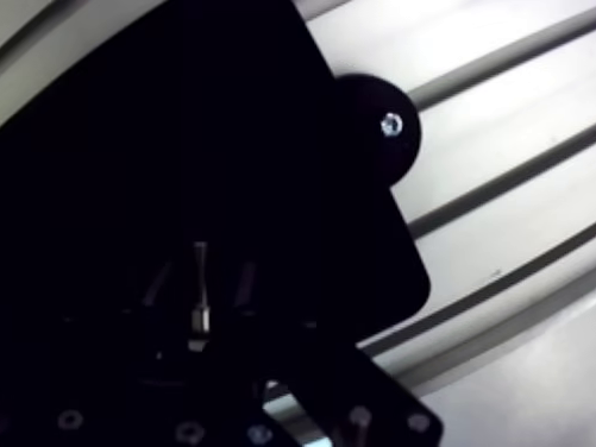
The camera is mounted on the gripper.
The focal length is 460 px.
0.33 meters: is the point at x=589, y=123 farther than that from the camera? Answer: no
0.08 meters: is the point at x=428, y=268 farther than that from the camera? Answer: yes
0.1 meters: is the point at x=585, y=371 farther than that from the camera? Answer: yes
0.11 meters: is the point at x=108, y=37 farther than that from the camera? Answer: yes
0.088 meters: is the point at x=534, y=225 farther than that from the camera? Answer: yes
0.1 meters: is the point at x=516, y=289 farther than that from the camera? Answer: yes
